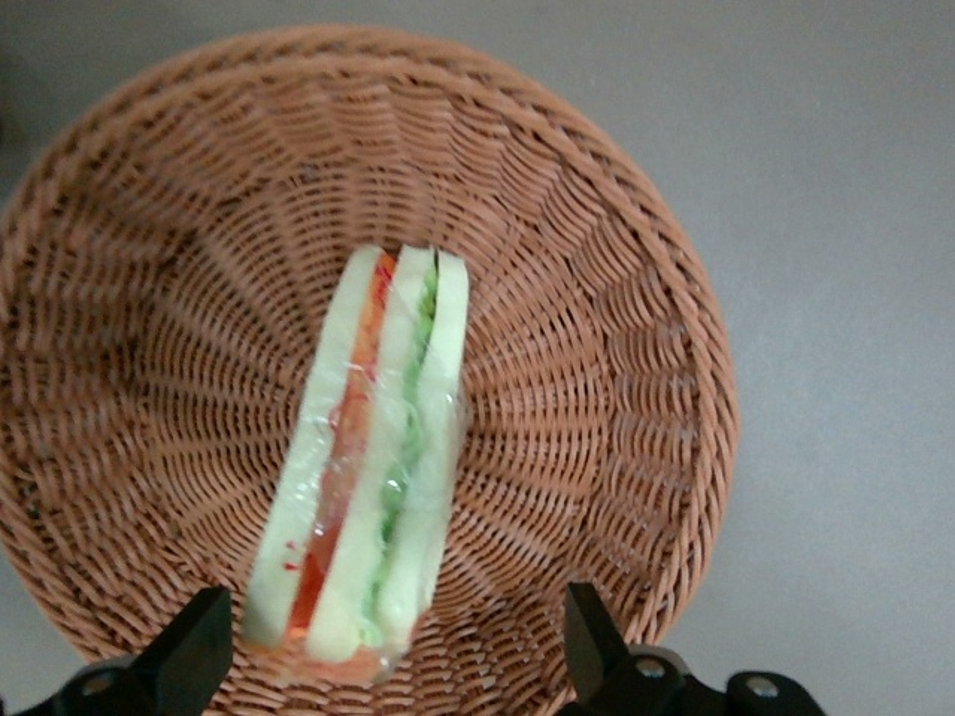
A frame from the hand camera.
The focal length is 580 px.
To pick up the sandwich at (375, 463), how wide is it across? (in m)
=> 0.052 meters
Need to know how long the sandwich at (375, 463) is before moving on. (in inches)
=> 6.0 inches
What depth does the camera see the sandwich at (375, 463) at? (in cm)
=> 17.5 centimeters
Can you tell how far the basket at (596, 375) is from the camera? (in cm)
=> 25.3 centimeters
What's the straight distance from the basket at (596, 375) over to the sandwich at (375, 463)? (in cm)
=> 11.6 centimeters
